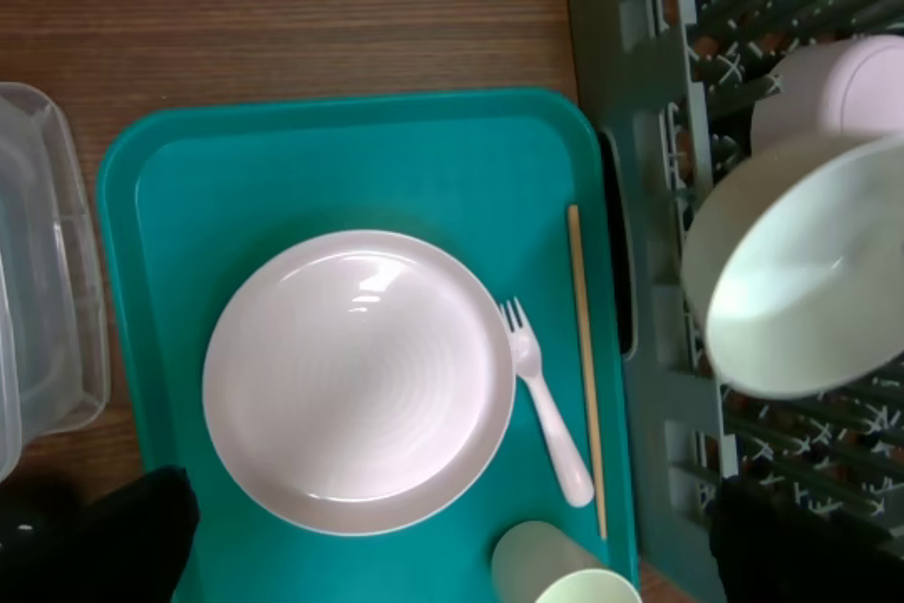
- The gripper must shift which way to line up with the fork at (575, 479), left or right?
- Right
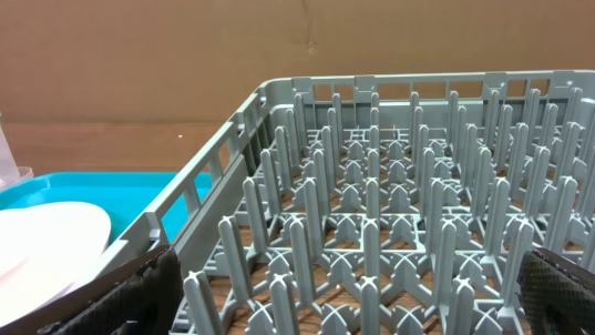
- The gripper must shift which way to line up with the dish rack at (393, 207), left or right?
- Right
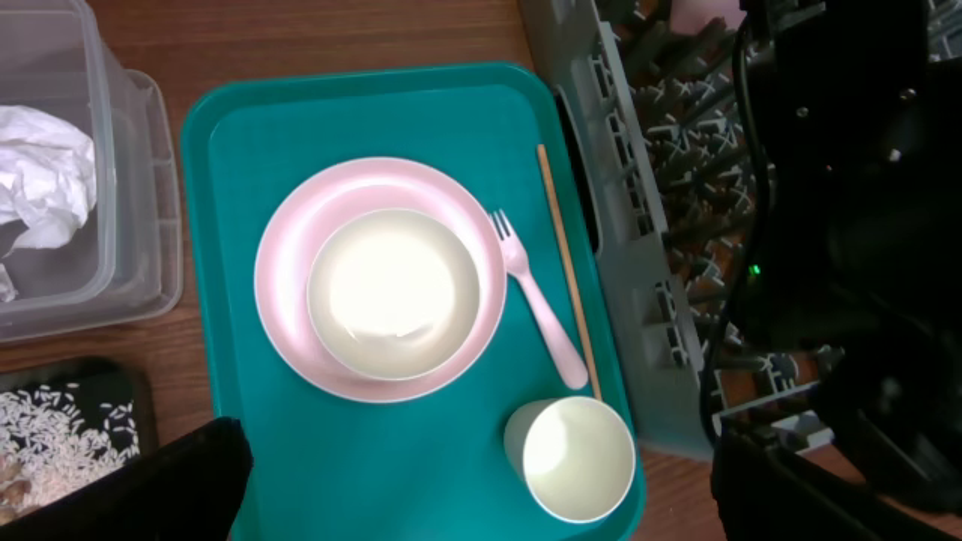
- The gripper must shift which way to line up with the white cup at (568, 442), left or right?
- Right
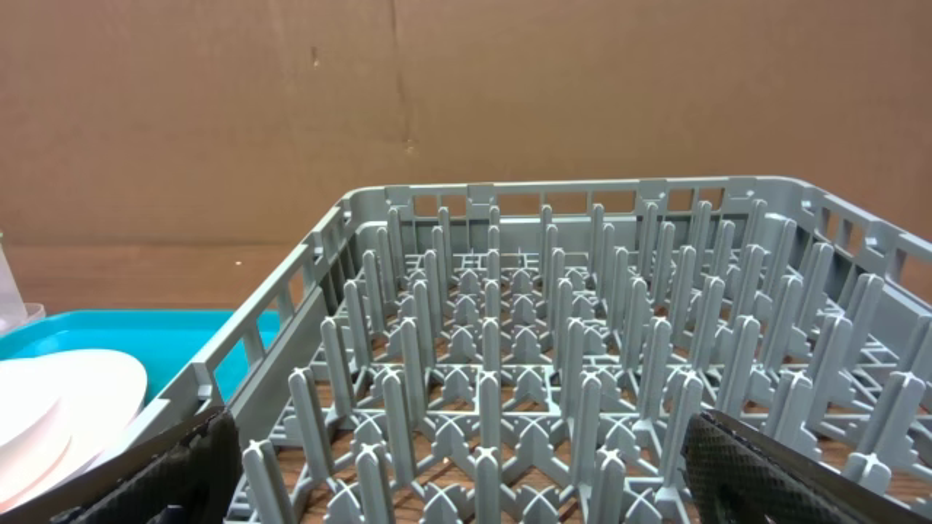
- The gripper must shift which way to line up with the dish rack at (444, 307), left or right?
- Left
